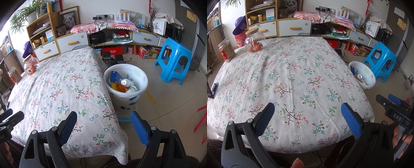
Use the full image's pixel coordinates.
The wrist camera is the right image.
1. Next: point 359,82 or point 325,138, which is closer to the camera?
Point 325,138.
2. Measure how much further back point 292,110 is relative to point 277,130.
About 40 millimeters.
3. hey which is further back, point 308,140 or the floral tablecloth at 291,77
The floral tablecloth at 291,77.
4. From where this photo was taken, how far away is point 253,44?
About 322 millimeters.
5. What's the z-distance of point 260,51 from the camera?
About 359 millimeters.
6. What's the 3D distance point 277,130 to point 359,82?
About 362 millimeters.
